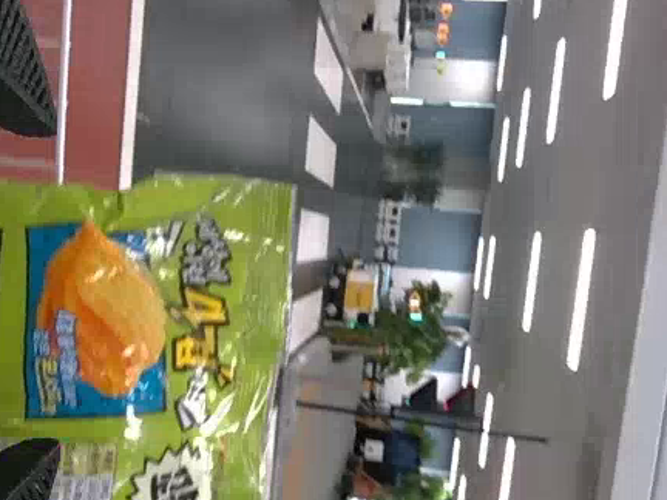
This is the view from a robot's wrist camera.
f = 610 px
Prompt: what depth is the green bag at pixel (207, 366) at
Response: About 22.4 cm from the camera.

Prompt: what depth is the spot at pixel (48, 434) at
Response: About 20.2 cm from the camera.

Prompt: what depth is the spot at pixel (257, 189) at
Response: About 24.1 cm from the camera.

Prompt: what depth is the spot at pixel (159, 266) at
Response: About 22.0 cm from the camera.

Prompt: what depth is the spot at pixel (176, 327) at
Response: About 21.9 cm from the camera.

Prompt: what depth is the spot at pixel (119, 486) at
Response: About 20.5 cm from the camera.

